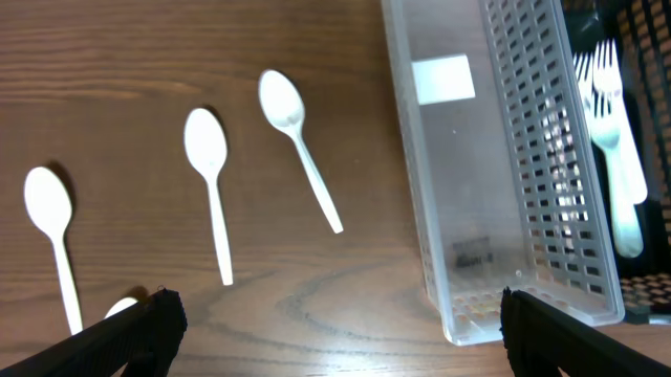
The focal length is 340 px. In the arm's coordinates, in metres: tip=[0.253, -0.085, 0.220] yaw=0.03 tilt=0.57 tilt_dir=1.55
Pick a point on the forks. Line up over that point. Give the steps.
Forks: pixel (614, 136)
Spot straight below the gripper: (329, 251)
Gap right in the image ≈ 0.274 m
Gap up in the image ≈ 0.112 m
Image right, in the arm's axes = (cos(yaw), sin(yaw)) = (cos(0.03), sin(0.03)) = (1.000, 0.030)
Image up, in the arm's axes = (-sin(yaw), cos(yaw)) = (-0.030, 1.000)
Move = gap right * image right + gap up * image up = 0.274 * (1.000, 0.030) + 0.112 * (-0.030, 1.000) = (0.271, 0.120) m
Target = tip + move = (0.253, -0.085) + (0.271, 0.120) = (0.524, 0.035) m
Length of the move = sqrt(0.271^2 + 0.120^2) = 0.296 m
Lined up already (within 0.02 m)? 0.296 >= 0.02, so no
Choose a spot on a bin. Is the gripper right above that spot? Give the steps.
Bin: pixel (503, 167)
Spot straight below the gripper: (329, 251)
Gap right in the image ≈ 0.173 m
Gap up in the image ≈ 0.084 m
Image right, in the arm's axes = (cos(yaw), sin(yaw)) = (cos(0.03), sin(0.03)) = (1.000, 0.030)
Image up, in the arm's axes = (-sin(yaw), cos(yaw)) = (-0.030, 1.000)
Move = gap right * image right + gap up * image up = 0.173 * (1.000, 0.030) + 0.084 * (-0.030, 1.000) = (0.170, 0.089) m
Target = tip + move = (0.253, -0.085) + (0.170, 0.089) = (0.423, 0.004) m
Length of the move = sqrt(0.170^2 + 0.089^2) = 0.192 m
Lined up (within 0.02 m)? 0.192 >= 0.02, so no
